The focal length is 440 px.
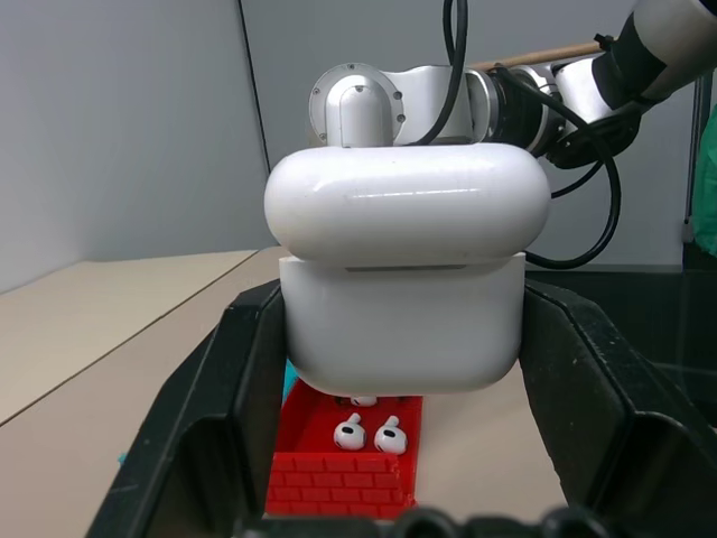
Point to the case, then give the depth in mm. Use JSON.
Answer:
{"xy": [404, 303], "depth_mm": 87}

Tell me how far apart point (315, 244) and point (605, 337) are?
0.049m

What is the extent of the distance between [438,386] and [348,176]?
0.149ft

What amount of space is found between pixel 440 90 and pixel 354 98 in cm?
5.8

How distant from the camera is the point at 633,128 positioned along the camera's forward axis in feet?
1.027

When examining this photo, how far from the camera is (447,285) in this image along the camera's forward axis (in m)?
0.085

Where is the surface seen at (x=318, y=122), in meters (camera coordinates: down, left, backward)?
(-0.090, 0.023, -0.266)

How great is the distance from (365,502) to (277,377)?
13.9cm

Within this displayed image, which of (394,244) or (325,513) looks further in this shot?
(325,513)

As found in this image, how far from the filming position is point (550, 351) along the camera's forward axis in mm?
78

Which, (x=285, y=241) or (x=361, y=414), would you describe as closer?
(x=285, y=241)

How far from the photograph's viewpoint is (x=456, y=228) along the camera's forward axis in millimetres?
75

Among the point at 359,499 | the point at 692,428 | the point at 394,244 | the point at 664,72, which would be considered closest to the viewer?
the point at 692,428

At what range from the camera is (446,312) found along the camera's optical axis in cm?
8.7

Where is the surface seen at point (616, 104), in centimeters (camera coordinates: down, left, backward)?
(-11.5, -17.9, -29.9)

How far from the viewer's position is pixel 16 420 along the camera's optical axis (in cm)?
32.7

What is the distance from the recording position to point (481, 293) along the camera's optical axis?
85mm

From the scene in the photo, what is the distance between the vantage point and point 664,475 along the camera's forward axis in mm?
59
